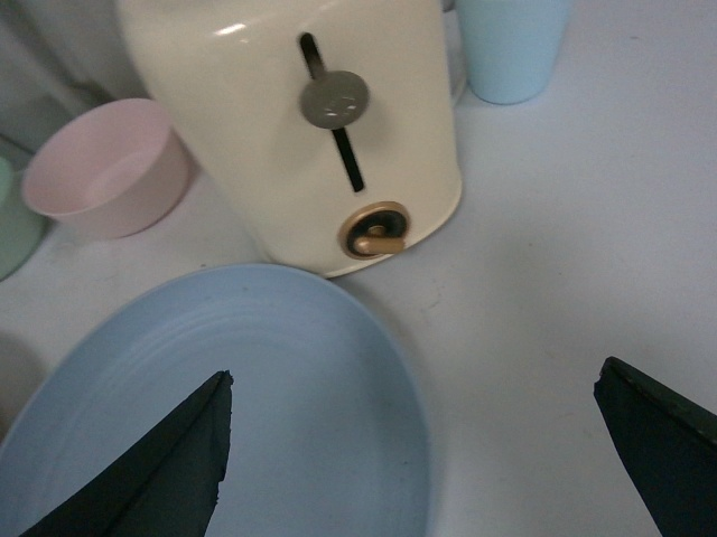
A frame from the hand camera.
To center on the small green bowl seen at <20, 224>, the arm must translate left.
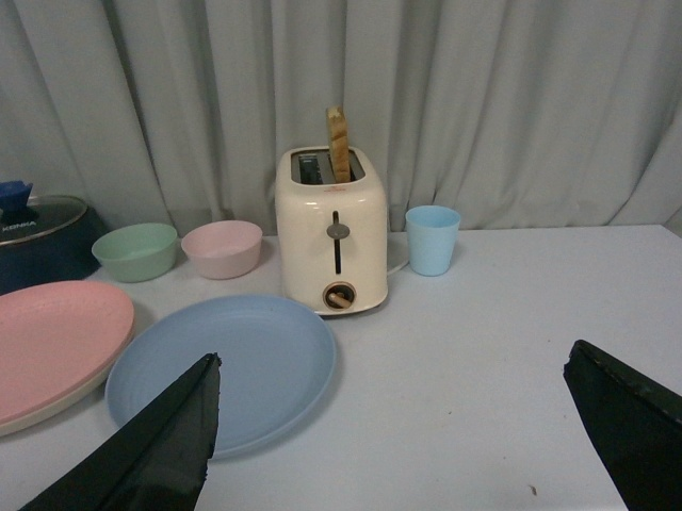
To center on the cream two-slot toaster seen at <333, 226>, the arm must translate left.
